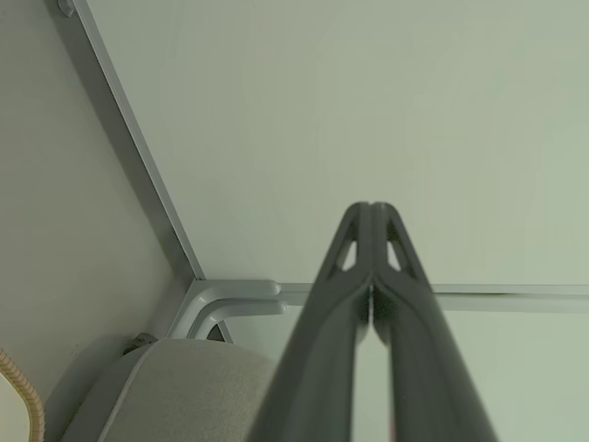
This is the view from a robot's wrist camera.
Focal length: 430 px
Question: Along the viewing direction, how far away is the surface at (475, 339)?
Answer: 91.1cm

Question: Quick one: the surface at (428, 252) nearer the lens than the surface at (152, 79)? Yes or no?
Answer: No

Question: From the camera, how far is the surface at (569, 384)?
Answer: 94.6cm

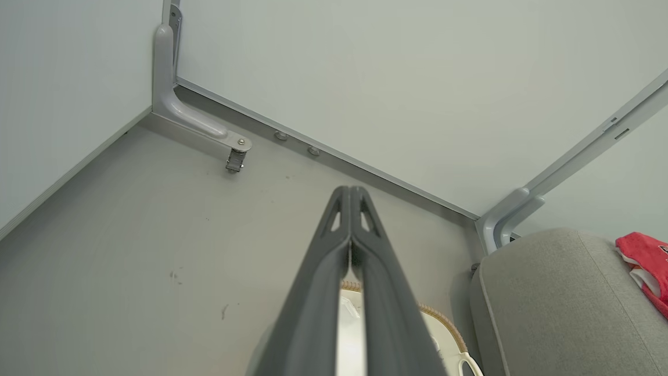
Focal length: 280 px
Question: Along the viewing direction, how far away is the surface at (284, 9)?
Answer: 60.0cm

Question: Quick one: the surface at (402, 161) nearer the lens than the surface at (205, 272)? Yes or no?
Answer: No

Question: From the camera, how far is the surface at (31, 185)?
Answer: 37.7cm

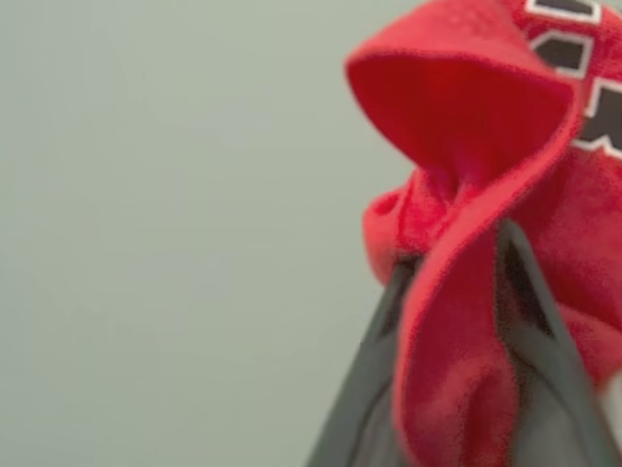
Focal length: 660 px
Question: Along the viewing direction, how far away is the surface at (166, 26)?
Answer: 59.8cm

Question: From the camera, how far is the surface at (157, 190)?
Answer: 59.6cm

